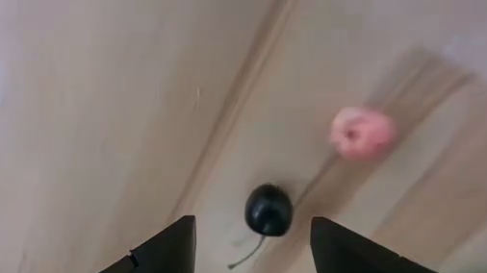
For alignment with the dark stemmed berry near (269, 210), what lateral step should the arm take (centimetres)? Roughly 1.0 cm right for the dark stemmed berry near (269, 210).
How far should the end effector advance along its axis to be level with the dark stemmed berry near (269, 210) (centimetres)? Close to 3.8 cm.
